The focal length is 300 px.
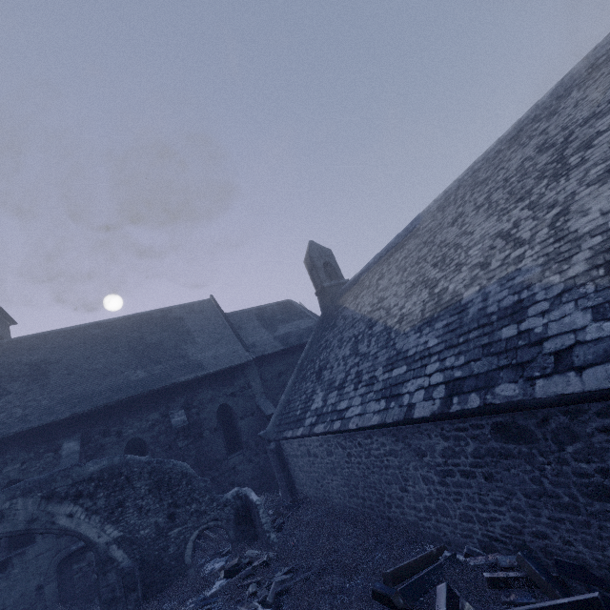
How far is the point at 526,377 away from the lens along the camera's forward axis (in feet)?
14.4

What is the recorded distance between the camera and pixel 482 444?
16.9 ft

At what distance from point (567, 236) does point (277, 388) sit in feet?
51.9

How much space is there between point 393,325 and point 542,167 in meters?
5.20

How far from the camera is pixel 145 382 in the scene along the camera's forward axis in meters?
15.7

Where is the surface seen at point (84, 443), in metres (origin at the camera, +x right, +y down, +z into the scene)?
(-9.89, 6.22, 13.67)

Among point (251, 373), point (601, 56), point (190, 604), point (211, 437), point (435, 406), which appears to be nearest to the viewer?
point (435, 406)

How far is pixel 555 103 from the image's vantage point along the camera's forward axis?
815cm

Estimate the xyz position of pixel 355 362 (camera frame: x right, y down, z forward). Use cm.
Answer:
(173, 196, 1035)

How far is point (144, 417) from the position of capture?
14922 millimetres

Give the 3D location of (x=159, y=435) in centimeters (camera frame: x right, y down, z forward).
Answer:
(-708, 634, 1486)

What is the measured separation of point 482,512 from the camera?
544 centimetres

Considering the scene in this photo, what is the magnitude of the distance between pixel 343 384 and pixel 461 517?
4.96 meters

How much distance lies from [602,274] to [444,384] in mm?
2943

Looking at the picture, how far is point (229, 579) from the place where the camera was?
8266 millimetres

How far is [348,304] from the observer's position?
15055 mm

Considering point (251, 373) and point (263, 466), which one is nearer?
point (263, 466)

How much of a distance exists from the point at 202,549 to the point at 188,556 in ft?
6.55

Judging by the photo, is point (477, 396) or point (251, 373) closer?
point (477, 396)

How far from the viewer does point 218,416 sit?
1650 centimetres

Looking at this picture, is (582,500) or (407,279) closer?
(582,500)

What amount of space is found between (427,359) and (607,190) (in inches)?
165

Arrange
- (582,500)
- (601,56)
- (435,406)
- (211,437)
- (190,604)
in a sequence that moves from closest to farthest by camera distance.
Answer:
1. (582,500)
2. (435,406)
3. (601,56)
4. (190,604)
5. (211,437)
